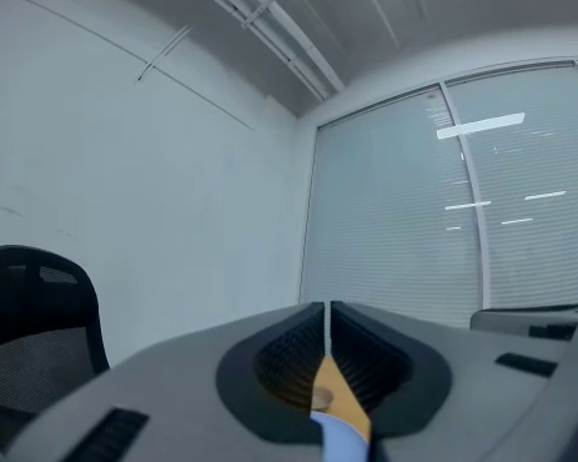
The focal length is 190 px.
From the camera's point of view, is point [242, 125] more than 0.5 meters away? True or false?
True.
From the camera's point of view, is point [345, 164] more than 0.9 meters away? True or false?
True.
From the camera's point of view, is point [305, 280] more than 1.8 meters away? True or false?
False.
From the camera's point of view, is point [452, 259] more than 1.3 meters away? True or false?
False.
